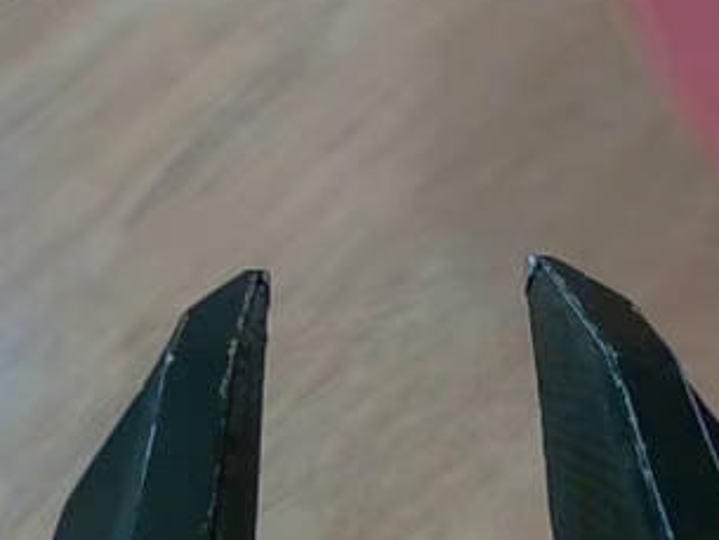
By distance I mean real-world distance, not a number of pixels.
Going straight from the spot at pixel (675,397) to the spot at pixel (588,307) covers 14mm.
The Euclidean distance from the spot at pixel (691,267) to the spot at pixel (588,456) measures 173mm.
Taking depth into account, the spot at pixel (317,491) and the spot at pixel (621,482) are 163mm apart.
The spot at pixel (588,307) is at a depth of 95mm.
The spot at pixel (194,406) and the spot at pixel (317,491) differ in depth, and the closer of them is the spot at pixel (194,406).
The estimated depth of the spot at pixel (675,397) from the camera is 84mm.
